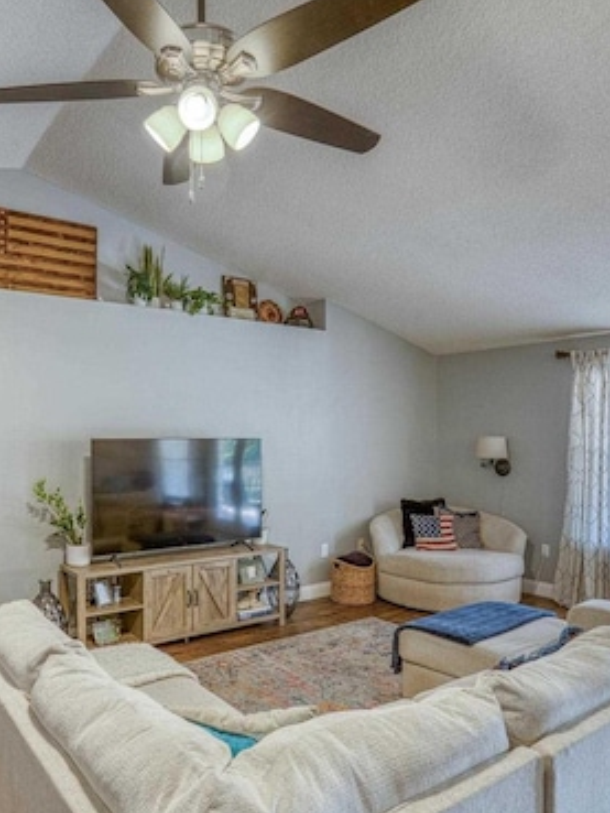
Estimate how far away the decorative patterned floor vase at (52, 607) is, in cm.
382.8
